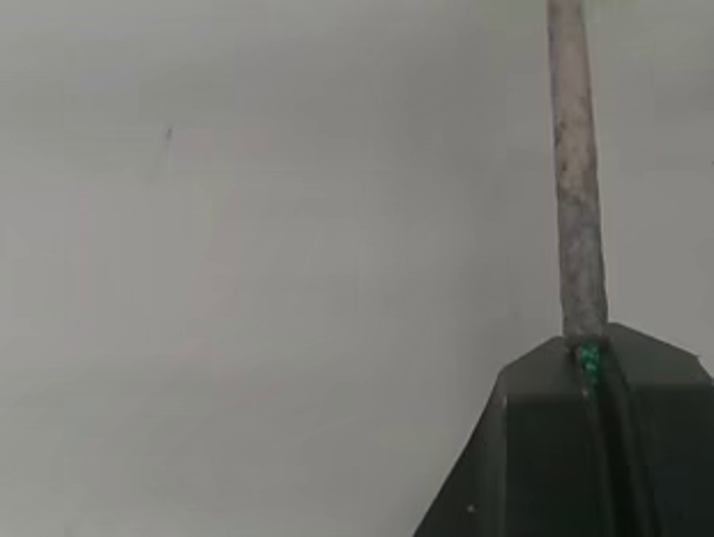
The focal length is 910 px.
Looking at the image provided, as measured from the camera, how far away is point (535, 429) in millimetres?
70

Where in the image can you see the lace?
(572, 141)

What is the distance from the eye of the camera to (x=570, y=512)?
0.06 metres

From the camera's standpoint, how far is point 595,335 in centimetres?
8.9

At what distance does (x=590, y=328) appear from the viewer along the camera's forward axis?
9.0 centimetres

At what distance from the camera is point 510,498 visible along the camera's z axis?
64 millimetres

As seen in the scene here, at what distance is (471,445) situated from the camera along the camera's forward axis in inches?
3.06

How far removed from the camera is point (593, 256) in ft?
0.31

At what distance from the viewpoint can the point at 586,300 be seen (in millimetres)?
92
